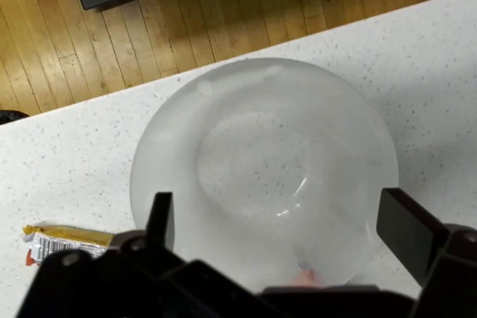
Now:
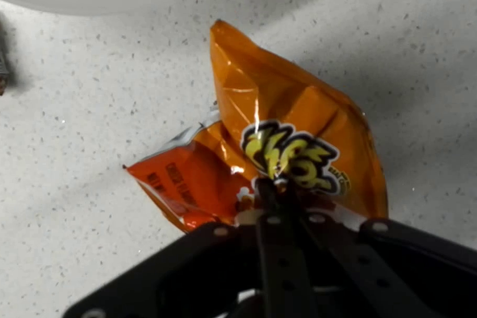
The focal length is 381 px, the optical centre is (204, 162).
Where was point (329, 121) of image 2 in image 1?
out of view
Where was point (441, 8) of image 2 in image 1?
[392, 285]
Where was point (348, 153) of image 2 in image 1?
out of view
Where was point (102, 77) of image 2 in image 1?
hidden
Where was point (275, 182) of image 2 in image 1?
out of view
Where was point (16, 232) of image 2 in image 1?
out of view
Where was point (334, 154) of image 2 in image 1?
out of view
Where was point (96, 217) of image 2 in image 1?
out of view
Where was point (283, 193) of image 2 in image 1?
out of view
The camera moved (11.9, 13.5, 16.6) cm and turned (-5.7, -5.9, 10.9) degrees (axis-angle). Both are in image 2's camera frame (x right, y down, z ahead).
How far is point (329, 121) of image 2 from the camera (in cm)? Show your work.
Same point in image 1: out of view, so can't triangulate
Estimated depth ≈ 14.2 cm
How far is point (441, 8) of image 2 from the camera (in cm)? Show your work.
Same point in image 1: (392, 285)
Lens distortion: small
Corrected for the turn = (392, 285) rotated by (5.7, 5.9, -10.9) degrees = (456, 208)
Parallax in y = 208 - 8 = 200 px
Pixels from centre = 208 - 162 = 46 px
Depth = (focal length × move down - pixels from centre × move ahead) / parallax = (381 × 13.5 - 46 × 16.6) / 200 = (5143.5 - 763.6) / 200 = 4379.9 / 200 = 21.9 cm
